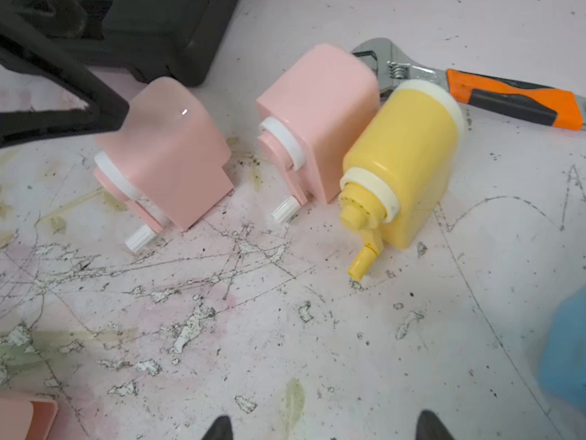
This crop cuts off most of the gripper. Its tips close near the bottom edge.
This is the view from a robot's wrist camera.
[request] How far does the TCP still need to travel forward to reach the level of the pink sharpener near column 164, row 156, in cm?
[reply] That'd be 15.7 centimetres.
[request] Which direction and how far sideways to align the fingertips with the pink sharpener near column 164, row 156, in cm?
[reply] 9.6 centimetres left.
